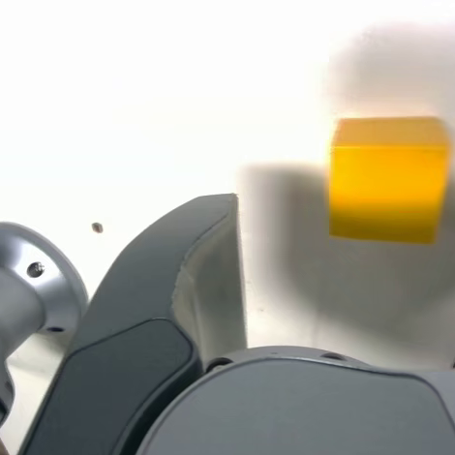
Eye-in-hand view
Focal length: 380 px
Planning a pinch grasp: is the yellow cube at (389, 162) narrower than the 8 centimetres finger gap? (yes/no)
Yes.
